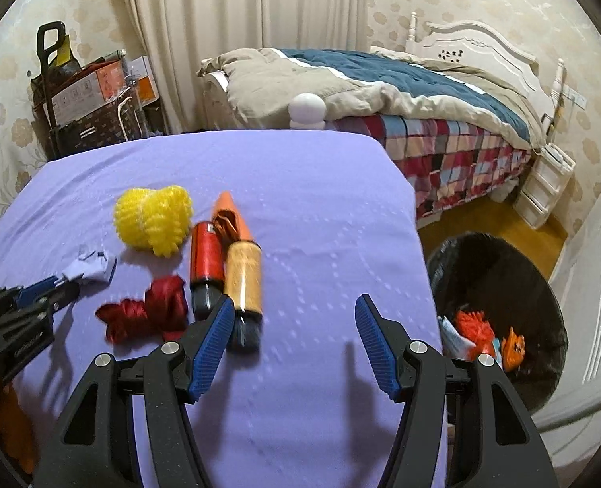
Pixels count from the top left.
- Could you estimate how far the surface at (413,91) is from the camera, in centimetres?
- ~48.2cm
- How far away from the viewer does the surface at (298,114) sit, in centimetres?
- ~33.9cm
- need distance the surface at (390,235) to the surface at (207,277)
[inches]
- ~5.5in
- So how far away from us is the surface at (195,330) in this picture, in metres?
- ~0.085m
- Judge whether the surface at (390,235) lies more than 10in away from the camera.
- no
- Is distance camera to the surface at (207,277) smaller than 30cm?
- yes
